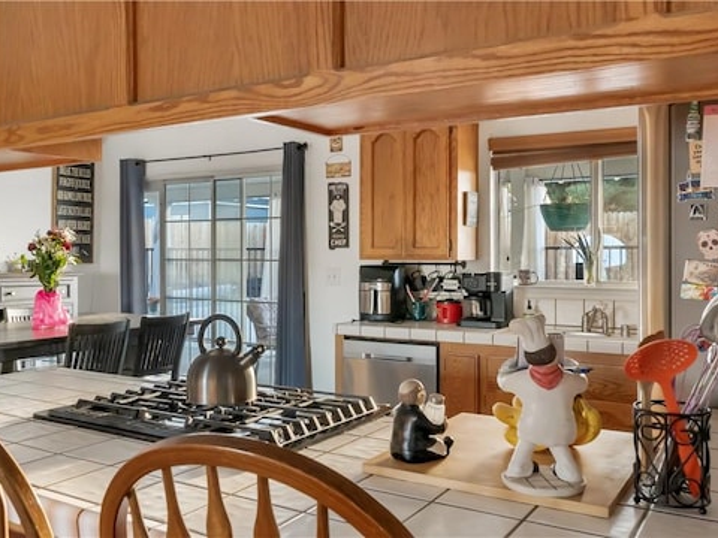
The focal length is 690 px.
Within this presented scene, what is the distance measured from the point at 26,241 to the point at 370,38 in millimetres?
5591

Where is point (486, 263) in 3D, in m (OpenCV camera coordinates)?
(0.81, -0.03, 4.45)

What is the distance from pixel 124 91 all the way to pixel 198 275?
14.8ft

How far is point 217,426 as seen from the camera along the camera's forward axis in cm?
157

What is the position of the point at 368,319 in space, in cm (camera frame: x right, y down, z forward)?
(6, 32, 443)

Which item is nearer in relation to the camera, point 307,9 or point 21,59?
point 307,9

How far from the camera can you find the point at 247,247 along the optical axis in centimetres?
548

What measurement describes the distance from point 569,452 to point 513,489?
0.37 feet

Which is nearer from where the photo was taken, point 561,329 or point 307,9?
point 307,9

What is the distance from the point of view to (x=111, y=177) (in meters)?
6.23

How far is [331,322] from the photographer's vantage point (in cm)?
500

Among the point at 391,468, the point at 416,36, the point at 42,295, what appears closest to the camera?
the point at 416,36

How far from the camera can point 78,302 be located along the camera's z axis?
6.19m

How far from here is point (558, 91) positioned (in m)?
1.18

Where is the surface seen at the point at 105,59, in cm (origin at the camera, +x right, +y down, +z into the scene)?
(-52, -43, 140)

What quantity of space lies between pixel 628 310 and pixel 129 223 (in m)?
4.04

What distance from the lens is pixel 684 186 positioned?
2051 millimetres

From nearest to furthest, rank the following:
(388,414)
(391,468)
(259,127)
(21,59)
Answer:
(391,468) < (21,59) < (388,414) < (259,127)

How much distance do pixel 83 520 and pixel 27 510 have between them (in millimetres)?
185

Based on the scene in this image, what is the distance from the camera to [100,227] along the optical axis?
634 cm

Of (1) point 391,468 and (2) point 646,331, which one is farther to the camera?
(2) point 646,331

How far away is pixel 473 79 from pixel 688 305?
132cm

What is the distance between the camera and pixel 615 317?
161 inches
